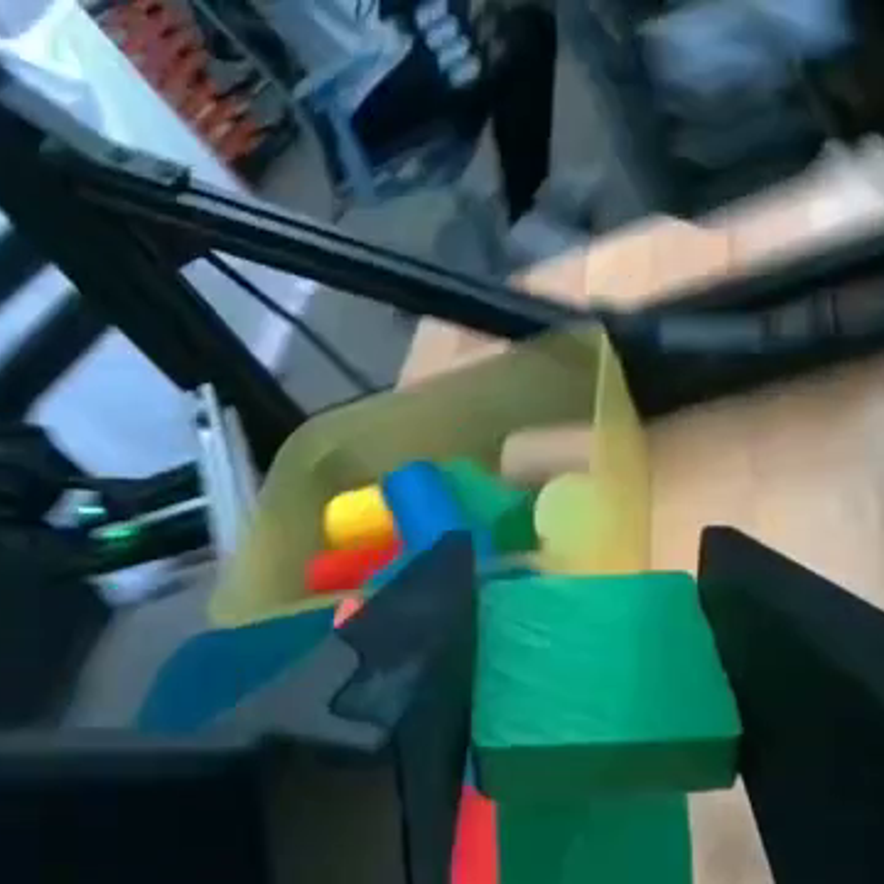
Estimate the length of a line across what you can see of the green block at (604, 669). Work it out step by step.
Actual size ~ 2.6 cm
Edges: (603, 579), (607, 797)
Size in pixels = sqrt((607 - 603)**2 + (797 - 579)**2) = 218 px
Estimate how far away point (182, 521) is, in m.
0.559
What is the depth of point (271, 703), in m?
0.062
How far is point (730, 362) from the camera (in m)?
0.360
